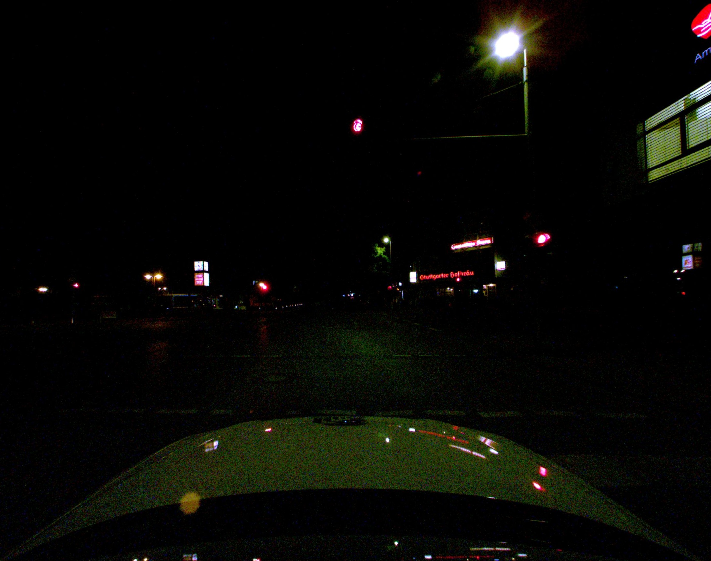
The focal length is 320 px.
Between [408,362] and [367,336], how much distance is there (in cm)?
508

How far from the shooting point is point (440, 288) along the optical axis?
44064 millimetres

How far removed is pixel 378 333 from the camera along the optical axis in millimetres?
13518

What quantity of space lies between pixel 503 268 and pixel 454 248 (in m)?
5.90

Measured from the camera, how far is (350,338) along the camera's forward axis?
11.6 meters

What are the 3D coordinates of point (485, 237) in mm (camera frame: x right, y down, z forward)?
(13519, -4392, 34982)

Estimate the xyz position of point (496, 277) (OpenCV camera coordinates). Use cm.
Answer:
(1493, -26, 3557)

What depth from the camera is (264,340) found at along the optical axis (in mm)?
11228

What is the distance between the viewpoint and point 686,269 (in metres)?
14.4

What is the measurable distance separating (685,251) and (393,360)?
14.8 m

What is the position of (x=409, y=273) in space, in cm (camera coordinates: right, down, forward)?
(785, -94, 4876)

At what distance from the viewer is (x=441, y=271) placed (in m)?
38.8

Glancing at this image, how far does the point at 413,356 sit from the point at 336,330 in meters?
7.04

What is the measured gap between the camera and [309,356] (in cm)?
814

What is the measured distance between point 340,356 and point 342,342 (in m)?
2.49

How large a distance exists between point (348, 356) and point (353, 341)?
2736 mm

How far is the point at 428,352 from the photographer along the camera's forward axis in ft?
28.8

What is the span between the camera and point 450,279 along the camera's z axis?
123 feet
